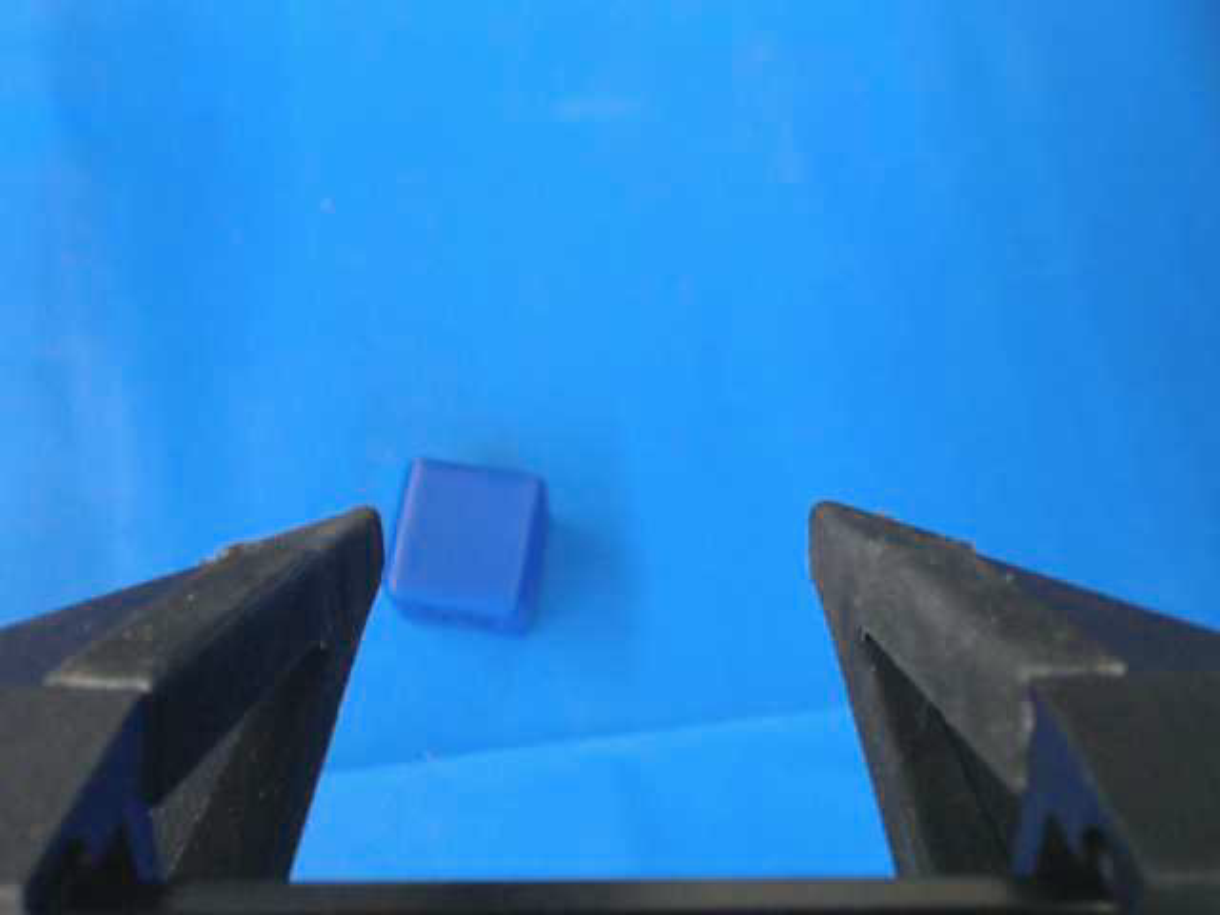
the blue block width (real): 42 millimeters
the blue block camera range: 351 millimeters
